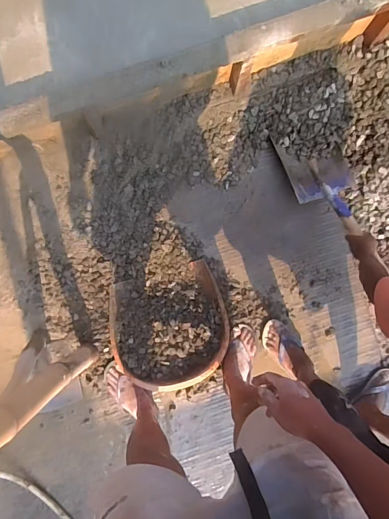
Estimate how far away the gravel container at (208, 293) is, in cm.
125.3
